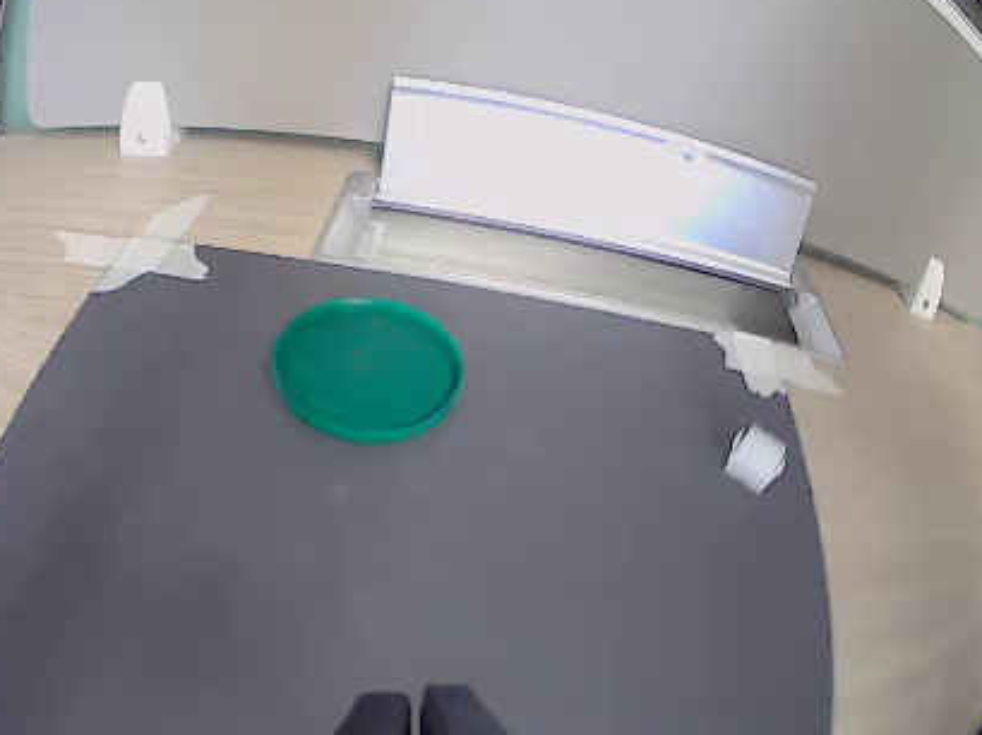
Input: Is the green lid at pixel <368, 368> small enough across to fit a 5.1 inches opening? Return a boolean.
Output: true
